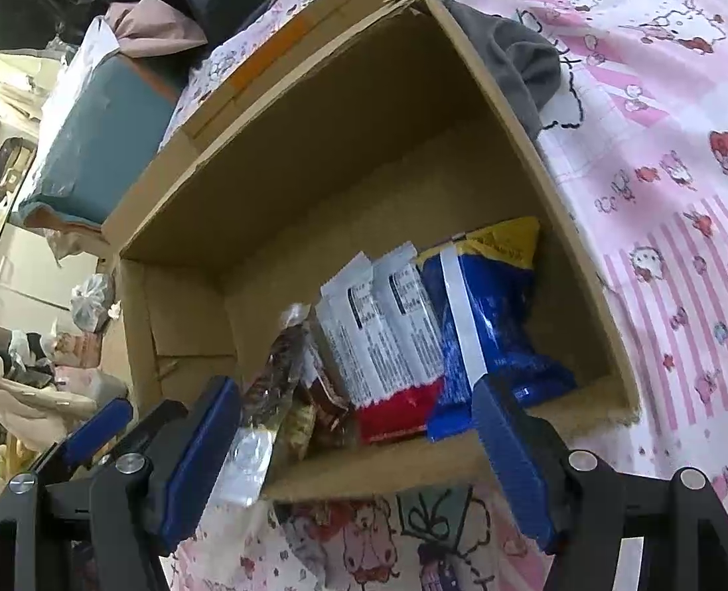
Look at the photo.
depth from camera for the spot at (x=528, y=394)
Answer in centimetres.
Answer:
18.1 cm
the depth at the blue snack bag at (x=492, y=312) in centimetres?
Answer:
18.7 cm
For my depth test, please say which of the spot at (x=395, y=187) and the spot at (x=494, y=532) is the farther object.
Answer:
the spot at (x=395, y=187)
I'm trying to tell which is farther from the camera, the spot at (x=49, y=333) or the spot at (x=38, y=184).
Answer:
the spot at (x=49, y=333)
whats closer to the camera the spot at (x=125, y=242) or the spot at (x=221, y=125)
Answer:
the spot at (x=125, y=242)
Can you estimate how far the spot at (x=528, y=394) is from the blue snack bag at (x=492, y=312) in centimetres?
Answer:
4.4 cm
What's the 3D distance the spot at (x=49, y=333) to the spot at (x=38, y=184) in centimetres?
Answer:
198.5 cm
